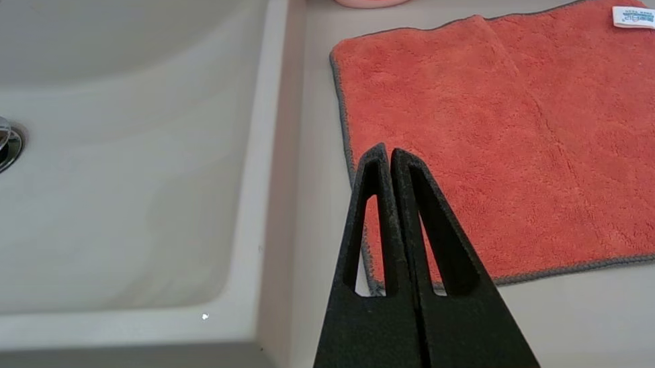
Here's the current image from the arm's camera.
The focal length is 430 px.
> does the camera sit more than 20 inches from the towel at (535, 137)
no
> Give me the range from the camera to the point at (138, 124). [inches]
I'd estimate 15.1 inches.
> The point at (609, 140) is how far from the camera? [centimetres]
Maybe 27.5 centimetres.
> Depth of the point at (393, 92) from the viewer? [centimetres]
Roughly 30.9 centimetres from the viewpoint.
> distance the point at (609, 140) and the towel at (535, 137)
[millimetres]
About 50 millimetres, straight-line.
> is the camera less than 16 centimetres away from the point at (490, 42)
no
